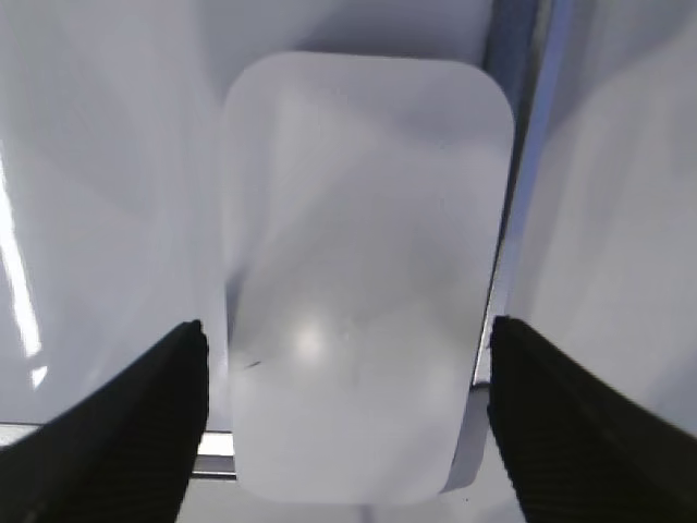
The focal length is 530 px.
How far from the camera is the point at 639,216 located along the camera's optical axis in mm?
162

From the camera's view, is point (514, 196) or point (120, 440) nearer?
point (120, 440)

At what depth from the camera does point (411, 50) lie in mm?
132

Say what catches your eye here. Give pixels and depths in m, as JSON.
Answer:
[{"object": "eraser", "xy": [365, 274], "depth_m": 0.122}]

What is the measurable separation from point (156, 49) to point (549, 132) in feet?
0.353

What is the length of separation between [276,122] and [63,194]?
77mm

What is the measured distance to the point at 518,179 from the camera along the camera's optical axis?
138 mm

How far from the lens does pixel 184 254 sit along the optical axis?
159mm

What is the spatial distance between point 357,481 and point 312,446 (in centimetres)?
2.0

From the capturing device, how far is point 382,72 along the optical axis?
11.0 centimetres

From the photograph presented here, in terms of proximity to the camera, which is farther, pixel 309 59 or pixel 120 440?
pixel 309 59

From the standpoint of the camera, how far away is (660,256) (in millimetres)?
168

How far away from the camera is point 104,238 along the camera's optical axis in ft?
0.515

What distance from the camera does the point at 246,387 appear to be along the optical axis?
0.445 ft

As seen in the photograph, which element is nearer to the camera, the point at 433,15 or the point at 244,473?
the point at 433,15

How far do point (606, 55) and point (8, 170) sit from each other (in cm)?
16.4

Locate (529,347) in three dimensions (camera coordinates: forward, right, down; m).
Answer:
(0.102, 0.034, 0.020)

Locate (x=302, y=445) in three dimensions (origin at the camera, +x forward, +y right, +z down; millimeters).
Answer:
(146, -13, 55)
